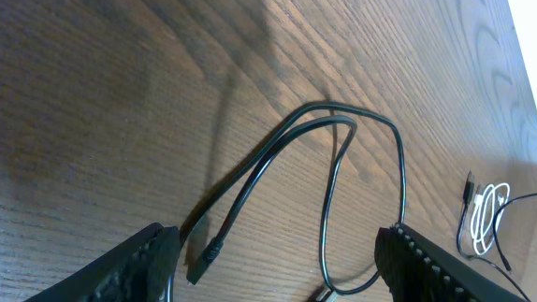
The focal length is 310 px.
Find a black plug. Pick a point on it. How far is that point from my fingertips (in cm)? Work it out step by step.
Where the fingertips would meet: pixel (275, 241), depth ≈ 9.5 cm
Black plug: pixel (196, 269), depth ≈ 16.9 cm
Ahead = object depth − fingertip depth = 16.9 − 9.5 = 7.4 cm
Right of the fingertips ≈ -4.5 cm
Down from the fingertips ≈ 4.2 cm
Total distance = √(ahead² + right² + down²) = √(7.4² + (-4.5)² + 4.2²) = 9.6 cm
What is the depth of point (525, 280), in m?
0.86
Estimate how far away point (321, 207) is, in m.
0.23
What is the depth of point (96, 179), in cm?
13.1
